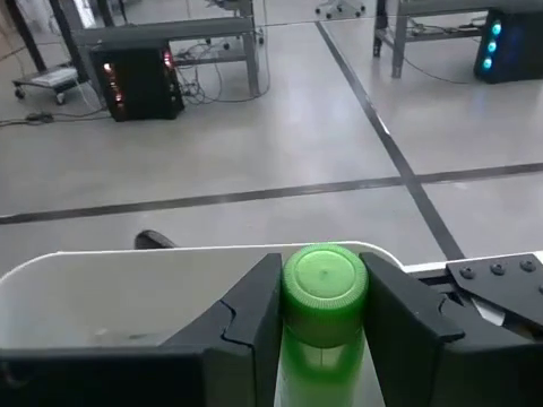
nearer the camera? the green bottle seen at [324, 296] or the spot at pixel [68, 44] It looks like the green bottle seen at [324, 296] is nearer.
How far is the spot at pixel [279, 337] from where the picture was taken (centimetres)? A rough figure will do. 9 centimetres or so.
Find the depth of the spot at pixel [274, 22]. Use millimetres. Maybe 4548 millimetres.
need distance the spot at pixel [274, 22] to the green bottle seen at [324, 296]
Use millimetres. Close to 5010 millimetres.
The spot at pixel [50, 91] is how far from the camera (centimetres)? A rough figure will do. Depth: 324 centimetres.
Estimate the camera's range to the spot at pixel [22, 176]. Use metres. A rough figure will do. Approximately 2.17 metres.
